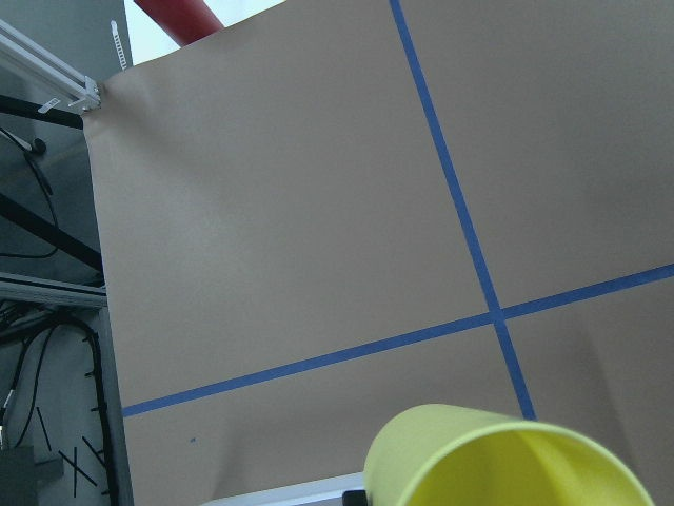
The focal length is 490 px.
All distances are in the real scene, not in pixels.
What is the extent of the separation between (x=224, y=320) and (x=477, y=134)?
0.31 m

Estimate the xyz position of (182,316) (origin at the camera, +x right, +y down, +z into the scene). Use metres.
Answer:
(-0.165, 0.065, 0.522)

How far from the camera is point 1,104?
1371mm

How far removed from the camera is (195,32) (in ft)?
1.94

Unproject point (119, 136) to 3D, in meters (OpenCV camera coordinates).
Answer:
(-0.261, -0.143, 0.587)

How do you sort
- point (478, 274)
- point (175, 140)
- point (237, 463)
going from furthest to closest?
point (175, 140), point (237, 463), point (478, 274)

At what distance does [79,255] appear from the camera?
4.800ft

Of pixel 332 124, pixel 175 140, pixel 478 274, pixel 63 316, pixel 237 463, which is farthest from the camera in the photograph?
pixel 63 316

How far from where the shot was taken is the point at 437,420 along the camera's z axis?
0.645 feet

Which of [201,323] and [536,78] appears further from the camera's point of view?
[201,323]

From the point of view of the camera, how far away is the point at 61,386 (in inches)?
56.51

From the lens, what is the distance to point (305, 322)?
48.2 cm

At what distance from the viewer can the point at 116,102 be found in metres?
0.60

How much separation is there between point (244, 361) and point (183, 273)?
4.71 inches

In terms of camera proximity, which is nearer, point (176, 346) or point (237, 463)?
point (237, 463)

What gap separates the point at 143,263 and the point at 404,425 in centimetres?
42.4

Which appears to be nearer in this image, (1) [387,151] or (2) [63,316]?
(1) [387,151]

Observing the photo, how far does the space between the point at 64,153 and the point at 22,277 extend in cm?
74.9

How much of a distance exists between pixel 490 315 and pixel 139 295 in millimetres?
370

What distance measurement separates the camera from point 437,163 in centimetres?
47.2

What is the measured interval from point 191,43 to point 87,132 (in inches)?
6.60

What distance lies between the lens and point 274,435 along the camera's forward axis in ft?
1.55

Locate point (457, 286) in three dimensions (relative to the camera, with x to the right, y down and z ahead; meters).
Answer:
(0.109, 0.028, 0.447)
